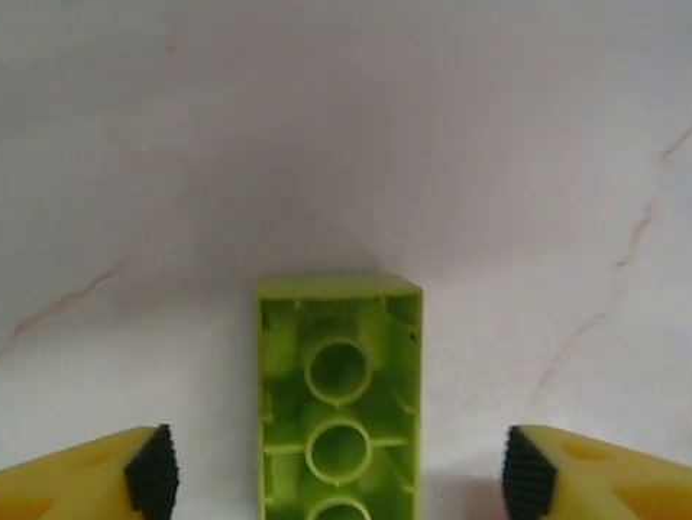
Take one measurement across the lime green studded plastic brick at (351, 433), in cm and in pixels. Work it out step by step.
Actual span ≈ 3.1 cm
Opposite edges: (258, 433), (419, 433)
Span in the image = 419 - 258 = 161 px
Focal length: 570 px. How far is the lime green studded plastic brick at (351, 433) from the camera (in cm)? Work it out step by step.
Distance = focal length × actual span / span in the image = 570 × 3.1 / 161 = 11.0 cm
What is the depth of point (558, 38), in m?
0.130
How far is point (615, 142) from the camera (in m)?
0.134
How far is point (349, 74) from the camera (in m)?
0.124
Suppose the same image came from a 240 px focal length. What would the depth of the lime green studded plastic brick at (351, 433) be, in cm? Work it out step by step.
Distance = focal length × actual span / span in the image = 240 × 3.1 / 161 = 4.6 cm
